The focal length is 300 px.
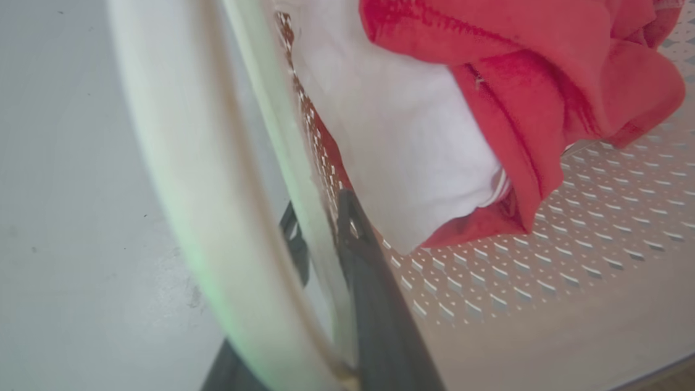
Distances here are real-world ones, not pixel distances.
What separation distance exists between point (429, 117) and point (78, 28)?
231mm

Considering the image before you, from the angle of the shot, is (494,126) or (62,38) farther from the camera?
(62,38)

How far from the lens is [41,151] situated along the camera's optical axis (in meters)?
0.200

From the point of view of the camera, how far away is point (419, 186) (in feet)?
0.494

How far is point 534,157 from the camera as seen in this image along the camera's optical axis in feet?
0.451

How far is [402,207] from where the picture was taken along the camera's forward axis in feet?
0.515

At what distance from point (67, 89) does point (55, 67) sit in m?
0.016

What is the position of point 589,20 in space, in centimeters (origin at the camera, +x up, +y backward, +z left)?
(6.5, -11.0, -9.0)

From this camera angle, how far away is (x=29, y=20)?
171 millimetres

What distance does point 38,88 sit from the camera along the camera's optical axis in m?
0.188

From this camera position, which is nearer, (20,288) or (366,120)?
(366,120)

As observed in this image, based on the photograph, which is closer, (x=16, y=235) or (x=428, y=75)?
(x=428, y=75)

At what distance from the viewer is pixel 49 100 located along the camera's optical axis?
0.192 meters

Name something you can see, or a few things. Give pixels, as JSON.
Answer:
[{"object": "wall", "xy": [314, 172]}]

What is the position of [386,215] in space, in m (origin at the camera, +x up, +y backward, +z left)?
(-0.010, -0.160, -0.020)

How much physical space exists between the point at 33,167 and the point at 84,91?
0.237ft

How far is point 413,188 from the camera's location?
152 millimetres

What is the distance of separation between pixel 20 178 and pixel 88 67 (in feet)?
0.339
